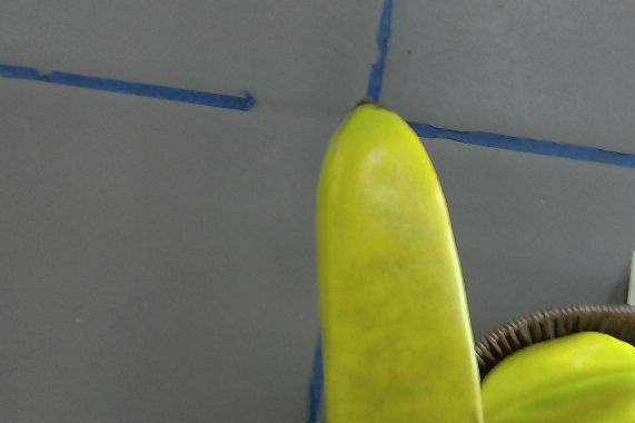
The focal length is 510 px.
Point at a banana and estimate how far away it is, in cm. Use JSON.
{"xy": [404, 410], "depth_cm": 10.8}
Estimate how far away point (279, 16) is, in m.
0.39
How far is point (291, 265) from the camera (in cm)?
36.6
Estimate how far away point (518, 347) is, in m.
0.30
